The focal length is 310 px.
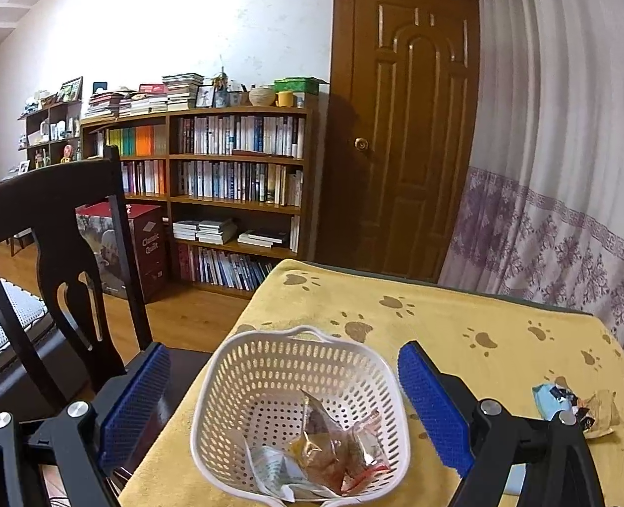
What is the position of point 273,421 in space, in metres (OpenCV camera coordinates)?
(-0.035, 0.166, 0.268)

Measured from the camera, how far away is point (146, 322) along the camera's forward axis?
70.7cm

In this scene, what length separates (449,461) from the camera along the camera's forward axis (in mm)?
67

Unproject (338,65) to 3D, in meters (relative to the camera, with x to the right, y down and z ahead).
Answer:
(0.168, -1.033, 1.452)

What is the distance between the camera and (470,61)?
1307 millimetres

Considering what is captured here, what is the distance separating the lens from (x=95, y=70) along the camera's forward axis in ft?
5.279

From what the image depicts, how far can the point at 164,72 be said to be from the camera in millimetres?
1574

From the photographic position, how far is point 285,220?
174.7cm

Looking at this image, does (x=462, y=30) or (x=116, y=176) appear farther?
(x=462, y=30)

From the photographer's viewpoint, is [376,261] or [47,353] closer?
[47,353]

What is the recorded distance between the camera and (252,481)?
0.205 meters

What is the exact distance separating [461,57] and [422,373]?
186.6 centimetres

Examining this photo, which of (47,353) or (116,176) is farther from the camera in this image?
(47,353)

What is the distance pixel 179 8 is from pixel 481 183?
6.920 feet

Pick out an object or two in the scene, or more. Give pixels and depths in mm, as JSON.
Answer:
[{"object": "white perforated basket", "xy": [235, 374], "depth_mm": 271}]

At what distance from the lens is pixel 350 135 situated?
160.1 centimetres

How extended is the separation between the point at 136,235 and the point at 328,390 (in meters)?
1.527

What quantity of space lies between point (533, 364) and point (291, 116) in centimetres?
146.3
